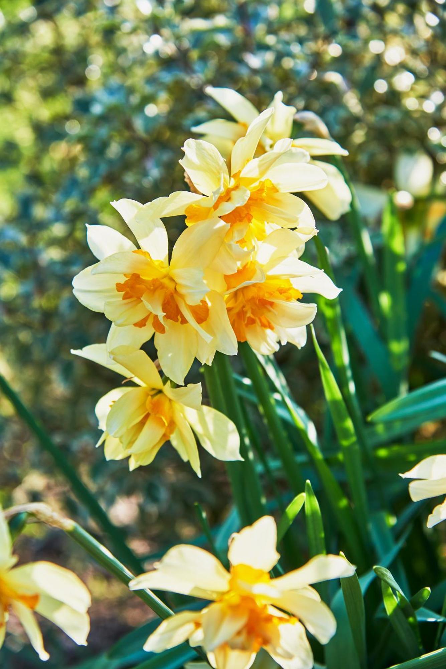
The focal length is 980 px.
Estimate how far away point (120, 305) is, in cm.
38.7
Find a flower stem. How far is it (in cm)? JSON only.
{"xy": [273, 419], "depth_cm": 46.4}
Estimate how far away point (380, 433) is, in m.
0.592
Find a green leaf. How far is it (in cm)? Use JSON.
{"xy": [345, 438], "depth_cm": 48.8}
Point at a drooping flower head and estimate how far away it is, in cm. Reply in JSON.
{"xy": [158, 288], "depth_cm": 38.5}
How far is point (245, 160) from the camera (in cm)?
39.1
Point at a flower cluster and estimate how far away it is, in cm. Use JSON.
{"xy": [209, 276], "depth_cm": 38.5}
